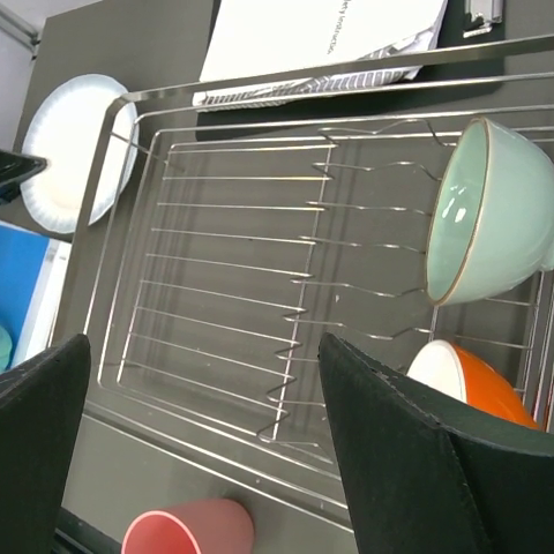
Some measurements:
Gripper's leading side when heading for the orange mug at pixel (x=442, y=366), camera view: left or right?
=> right
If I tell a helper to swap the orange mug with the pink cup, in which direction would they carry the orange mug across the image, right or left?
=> left
